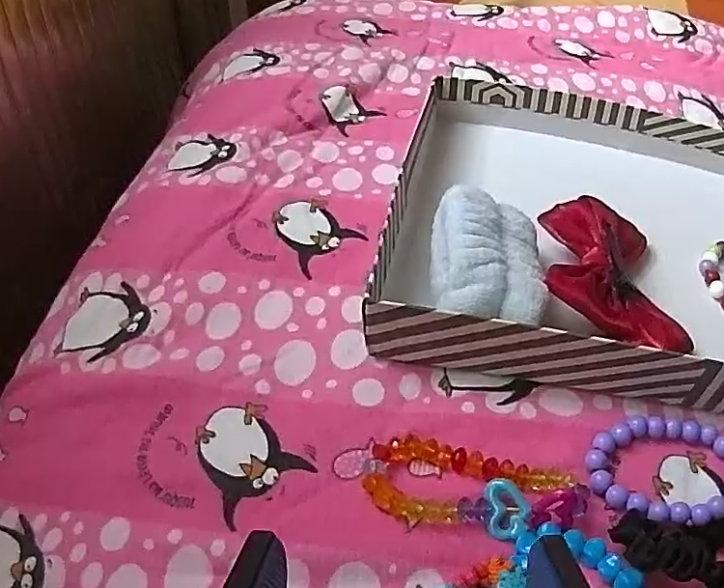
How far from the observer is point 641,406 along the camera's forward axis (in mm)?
243

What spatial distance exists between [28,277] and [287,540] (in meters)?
0.370

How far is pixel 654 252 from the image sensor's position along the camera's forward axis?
0.314 meters

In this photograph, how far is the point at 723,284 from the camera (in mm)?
298

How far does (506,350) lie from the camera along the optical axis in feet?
0.790

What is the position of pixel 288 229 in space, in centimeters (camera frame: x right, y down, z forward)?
(-4.1, -3.6, 32.9)

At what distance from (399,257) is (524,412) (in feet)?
0.330

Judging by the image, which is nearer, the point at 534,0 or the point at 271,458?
the point at 271,458

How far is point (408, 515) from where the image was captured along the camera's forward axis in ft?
0.691

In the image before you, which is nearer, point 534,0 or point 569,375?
point 569,375

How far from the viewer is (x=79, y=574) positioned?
7.62 inches

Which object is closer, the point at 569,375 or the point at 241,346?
the point at 569,375

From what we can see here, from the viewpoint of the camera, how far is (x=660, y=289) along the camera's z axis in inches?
11.55

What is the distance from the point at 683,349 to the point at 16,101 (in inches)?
19.28

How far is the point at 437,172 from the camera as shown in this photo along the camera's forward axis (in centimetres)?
36.5

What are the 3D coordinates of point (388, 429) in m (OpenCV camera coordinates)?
(0.011, 0.055, 0.240)

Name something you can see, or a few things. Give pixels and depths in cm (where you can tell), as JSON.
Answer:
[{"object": "orange bead bracelet", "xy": [451, 478]}, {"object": "pale blue scrunchie", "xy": [489, 261], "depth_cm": 24.6}, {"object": "striped tray", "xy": [654, 367], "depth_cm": 22.5}, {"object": "red bow", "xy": [610, 270], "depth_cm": 27.1}, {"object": "black scrunchie", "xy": [697, 560], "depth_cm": 17.5}, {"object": "purple bead bracelet", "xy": [668, 468]}]

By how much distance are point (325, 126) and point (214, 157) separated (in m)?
0.085
